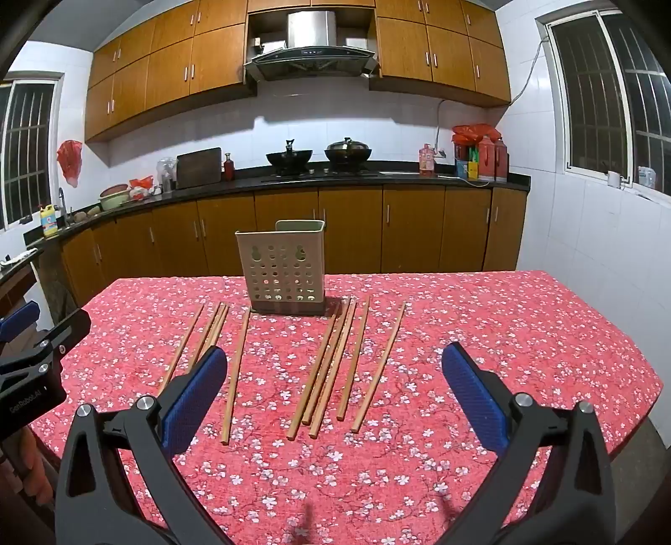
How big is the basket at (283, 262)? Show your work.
True size ~ 15.3 cm
Edge pixels: (280, 220), (281, 314)
Apparent size = sqrt((281 - 280)**2 + (314 - 220)**2) = 94 px
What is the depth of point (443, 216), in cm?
150.2
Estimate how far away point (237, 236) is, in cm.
35.9
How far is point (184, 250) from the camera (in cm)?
147.6
